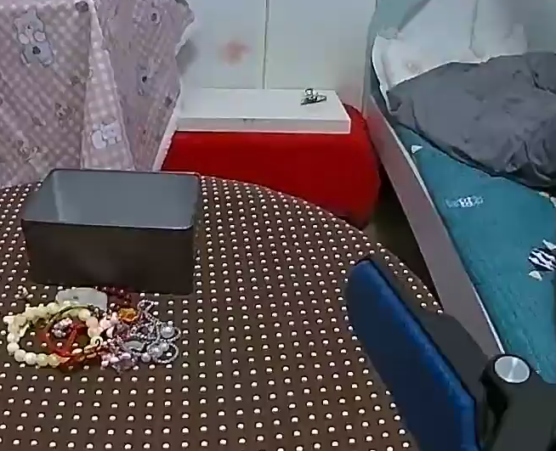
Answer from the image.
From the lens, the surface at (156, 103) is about 1.48 m away.
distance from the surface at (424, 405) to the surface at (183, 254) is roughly 0.34 m
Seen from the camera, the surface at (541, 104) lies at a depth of 1.31 m.
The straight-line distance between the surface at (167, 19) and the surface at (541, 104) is 1.14 m.
